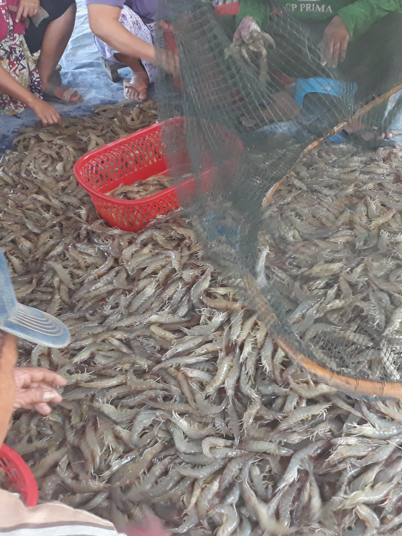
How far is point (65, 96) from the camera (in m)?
2.575
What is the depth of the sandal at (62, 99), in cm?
262.6
